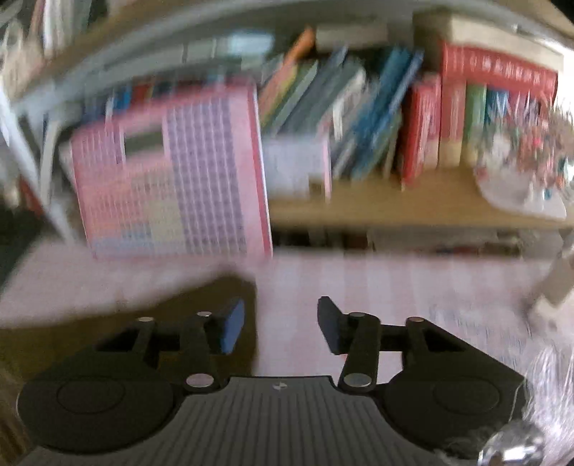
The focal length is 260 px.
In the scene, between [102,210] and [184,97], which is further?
[102,210]

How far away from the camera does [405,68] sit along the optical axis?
23.1 cm

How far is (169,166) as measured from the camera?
12.04 inches

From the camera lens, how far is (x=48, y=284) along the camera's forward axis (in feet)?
1.208

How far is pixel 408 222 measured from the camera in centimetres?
28.6

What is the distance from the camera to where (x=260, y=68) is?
24.0 centimetres

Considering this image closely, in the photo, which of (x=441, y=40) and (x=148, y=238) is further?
(x=148, y=238)

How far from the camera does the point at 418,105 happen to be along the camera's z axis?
24.4 centimetres

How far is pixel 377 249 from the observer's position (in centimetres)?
31.1

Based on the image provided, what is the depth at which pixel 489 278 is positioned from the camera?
24.2cm

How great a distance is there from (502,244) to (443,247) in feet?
0.315

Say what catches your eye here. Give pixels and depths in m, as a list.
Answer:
- garment (201, 298): 0.300 m

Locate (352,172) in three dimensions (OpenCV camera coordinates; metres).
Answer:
(0.098, -0.089, 0.338)

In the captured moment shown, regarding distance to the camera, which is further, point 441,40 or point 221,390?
point 441,40

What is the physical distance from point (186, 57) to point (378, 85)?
212 millimetres

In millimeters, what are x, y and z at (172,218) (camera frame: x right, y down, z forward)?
(-134, -27, 326)

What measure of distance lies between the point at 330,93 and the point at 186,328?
288mm

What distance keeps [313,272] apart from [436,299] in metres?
0.142
